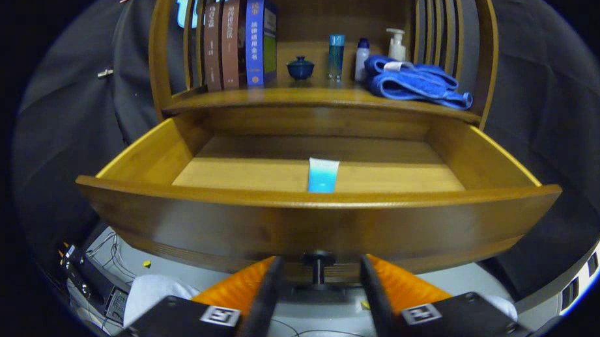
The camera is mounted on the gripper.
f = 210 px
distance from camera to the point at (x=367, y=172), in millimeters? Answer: 319
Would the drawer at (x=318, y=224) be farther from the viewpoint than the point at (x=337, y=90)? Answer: no
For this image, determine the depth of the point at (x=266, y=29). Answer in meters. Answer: 0.378
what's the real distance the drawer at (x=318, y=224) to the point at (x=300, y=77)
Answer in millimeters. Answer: 446
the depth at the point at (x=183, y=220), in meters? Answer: 0.133
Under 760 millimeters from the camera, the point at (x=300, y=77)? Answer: yes
